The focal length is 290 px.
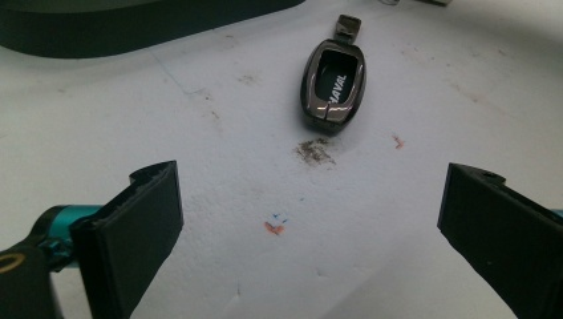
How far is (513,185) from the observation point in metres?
0.174

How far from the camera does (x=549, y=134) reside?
20.8 centimetres

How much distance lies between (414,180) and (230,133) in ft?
0.363

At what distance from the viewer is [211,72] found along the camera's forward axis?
0.201 meters

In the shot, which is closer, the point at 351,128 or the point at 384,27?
the point at 351,128

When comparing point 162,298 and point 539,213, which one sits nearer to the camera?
point 539,213

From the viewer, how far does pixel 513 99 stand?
0.230 meters

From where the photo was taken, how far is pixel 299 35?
0.808 ft

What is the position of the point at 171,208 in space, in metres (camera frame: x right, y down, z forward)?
(-0.034, 0.015, 0.089)

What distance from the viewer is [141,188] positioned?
74 mm

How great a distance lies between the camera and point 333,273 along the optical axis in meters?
0.128

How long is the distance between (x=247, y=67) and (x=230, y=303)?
0.157m

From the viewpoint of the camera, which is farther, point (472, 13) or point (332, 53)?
point (472, 13)

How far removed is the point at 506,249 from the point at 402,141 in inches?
4.76

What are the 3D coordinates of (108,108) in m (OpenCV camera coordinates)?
(-0.103, -0.030, 0.169)

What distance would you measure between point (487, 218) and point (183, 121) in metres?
0.152

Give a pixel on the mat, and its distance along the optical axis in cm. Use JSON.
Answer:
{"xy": [315, 152], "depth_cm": 17.0}

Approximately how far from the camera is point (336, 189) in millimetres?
156
